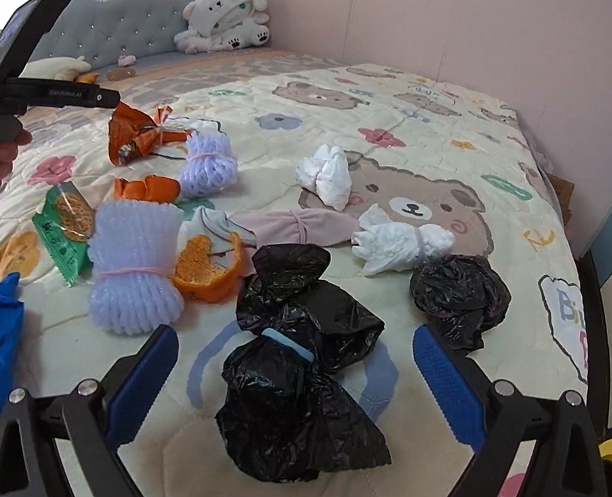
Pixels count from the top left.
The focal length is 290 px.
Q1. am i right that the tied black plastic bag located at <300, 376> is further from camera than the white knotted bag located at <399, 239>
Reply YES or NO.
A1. NO

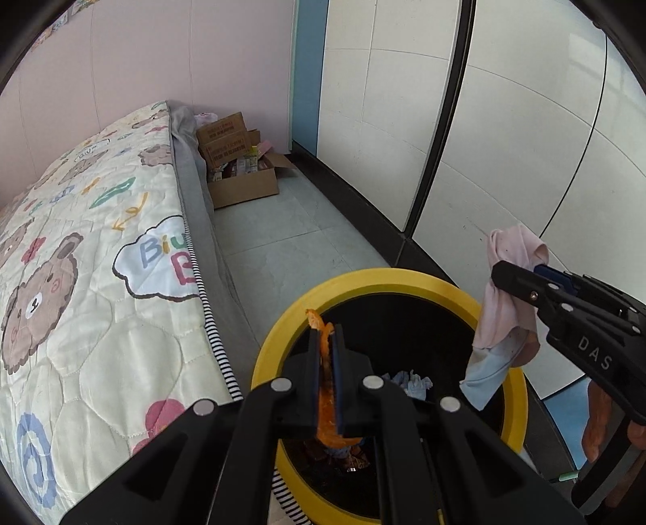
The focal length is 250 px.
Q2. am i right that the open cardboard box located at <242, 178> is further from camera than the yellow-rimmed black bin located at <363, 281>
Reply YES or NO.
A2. YES

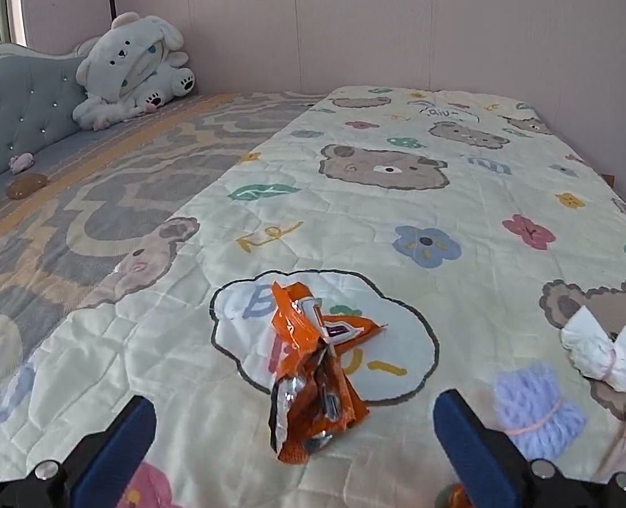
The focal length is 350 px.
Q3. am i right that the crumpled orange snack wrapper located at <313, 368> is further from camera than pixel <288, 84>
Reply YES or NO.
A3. NO

